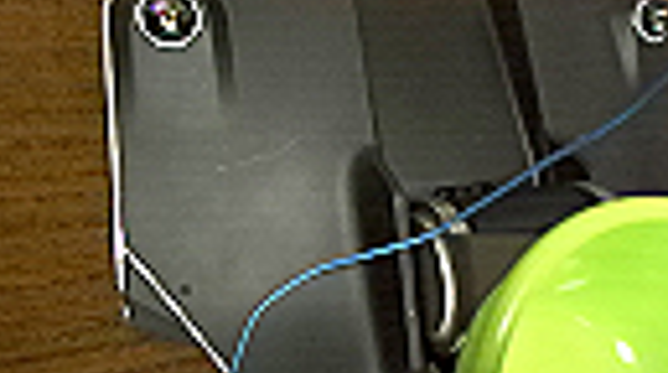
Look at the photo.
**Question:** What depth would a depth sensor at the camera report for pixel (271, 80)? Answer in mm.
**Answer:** 436

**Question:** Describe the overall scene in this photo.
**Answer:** A dark grey piece of equipment with screws near the top lies over a brown, wood-like surface. A thin blue cable curves across it, and a shiny lime-green object fills the lower right corner. The image is blurry and low in detail.

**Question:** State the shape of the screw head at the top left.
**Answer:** Round

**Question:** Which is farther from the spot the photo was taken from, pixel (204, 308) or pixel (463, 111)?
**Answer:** pixel (463, 111)

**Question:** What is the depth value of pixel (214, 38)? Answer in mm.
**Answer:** 433

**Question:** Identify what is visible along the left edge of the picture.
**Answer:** It is a brown surface that looks like wood grain.

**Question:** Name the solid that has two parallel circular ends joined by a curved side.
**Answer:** A cylinder

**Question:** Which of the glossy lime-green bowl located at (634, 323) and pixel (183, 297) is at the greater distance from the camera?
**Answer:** pixel (183, 297)

